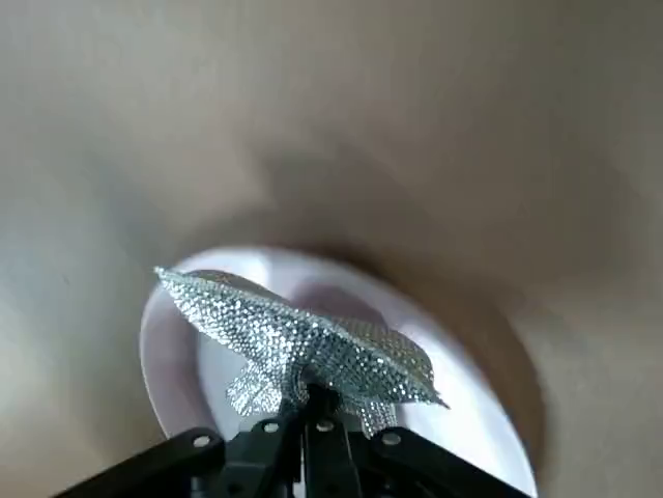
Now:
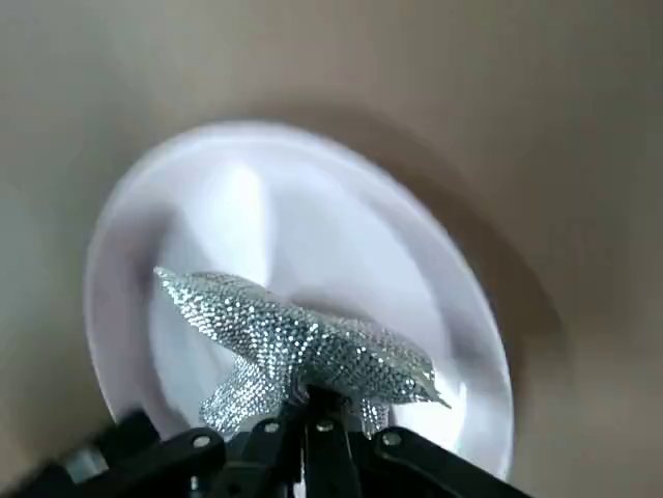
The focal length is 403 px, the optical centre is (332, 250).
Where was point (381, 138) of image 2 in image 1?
[369, 237]
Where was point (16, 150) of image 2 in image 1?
[59, 256]
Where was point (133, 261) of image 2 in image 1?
[177, 350]
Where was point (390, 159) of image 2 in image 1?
[381, 255]
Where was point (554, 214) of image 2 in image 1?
[548, 298]
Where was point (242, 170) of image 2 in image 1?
[251, 272]
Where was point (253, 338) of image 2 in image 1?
moved
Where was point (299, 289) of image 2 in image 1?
hidden
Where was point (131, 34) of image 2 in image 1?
[125, 154]
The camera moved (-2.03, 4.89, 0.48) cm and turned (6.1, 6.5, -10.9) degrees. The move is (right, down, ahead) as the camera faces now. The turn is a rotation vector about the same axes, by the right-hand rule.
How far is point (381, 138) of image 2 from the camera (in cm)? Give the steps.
Same point in image 1: (369, 237)
Lens distortion: small
Without the rotation = (369, 237) rotated by (-6.1, -6.5, 10.9) degrees = (321, 283)
Disparity in y = 283 - 138 = 145 px
Pixels from centre = 283 - 250 = 33 px
Depth = (focal length * move down - pixels from centre * move ahead) / disparity = (403 * 4.89 - 33 * 0.48) / 145 = (1970.67 - 15.84) / 145 = 1954.83 / 145 = 13.5 cm
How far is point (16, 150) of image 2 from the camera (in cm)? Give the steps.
Same point in image 1: (59, 256)
Lens distortion: small
Without the rotation = (59, 256) rotated by (-6.1, -6.5, 10.9) degrees = (-13, 240)
Disparity in y = 240 - 150 = 90 px
Pixels from centre = 240 - 250 = -10 px
Depth = (focal length * move down - pixels from centre * move ahead) / disparity = (403 * 4.89 - (-10) * 0.48) / 90 = (1970.67 - (-4.8)) / 90 = 1975.47 / 90 = 21.9 cm
